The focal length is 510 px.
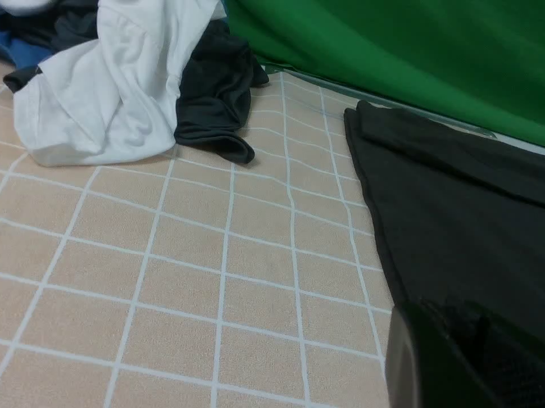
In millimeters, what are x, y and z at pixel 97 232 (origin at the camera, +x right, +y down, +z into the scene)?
(-108, 18, 312)

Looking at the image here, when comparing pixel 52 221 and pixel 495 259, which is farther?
pixel 495 259

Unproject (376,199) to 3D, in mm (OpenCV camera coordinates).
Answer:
(85, -3, 428)

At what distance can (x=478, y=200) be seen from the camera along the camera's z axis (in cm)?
48.4

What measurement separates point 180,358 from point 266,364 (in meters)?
0.045

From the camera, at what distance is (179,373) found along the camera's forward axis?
25.0cm

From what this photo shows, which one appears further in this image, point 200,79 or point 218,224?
point 200,79

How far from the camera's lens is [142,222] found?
331 millimetres

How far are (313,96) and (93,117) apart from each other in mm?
266

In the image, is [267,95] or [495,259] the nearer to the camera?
[495,259]

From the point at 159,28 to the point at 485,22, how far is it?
372 mm

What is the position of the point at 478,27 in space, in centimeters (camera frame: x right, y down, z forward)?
(23.0, -19.9, 59.7)

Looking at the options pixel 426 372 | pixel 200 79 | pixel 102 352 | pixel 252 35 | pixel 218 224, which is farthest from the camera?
pixel 252 35

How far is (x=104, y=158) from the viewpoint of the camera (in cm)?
37.0

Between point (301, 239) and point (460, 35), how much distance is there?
0.375 metres

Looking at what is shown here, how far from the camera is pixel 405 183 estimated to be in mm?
466

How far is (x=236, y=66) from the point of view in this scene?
1.640 ft

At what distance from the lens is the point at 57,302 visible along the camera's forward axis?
10.33 inches

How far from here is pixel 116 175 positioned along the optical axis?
0.363 meters

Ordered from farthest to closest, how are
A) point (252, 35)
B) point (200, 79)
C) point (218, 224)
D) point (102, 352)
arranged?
point (252, 35), point (200, 79), point (218, 224), point (102, 352)

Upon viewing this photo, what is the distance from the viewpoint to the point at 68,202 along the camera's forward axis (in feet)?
1.069

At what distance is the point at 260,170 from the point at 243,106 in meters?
0.091

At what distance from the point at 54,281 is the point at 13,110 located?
164mm
